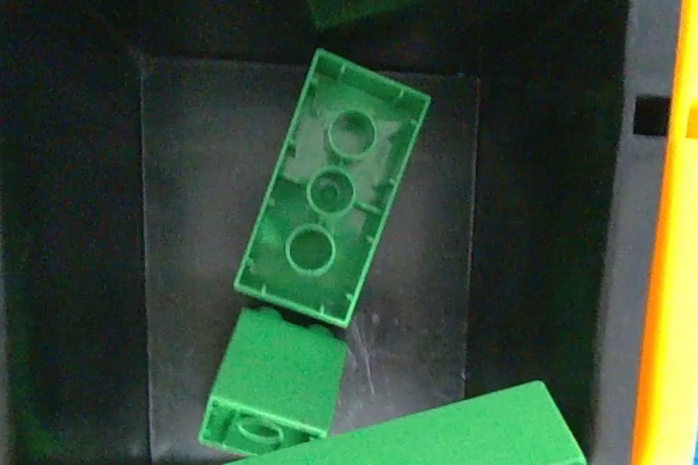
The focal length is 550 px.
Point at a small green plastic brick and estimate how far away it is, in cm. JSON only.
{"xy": [356, 120], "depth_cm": 14.5}
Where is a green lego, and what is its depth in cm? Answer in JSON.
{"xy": [272, 400], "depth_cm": 14.0}
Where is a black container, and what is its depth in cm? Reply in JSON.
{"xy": [113, 102], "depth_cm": 13.4}
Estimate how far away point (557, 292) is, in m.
0.12
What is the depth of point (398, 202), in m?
0.17
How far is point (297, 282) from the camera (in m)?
0.15
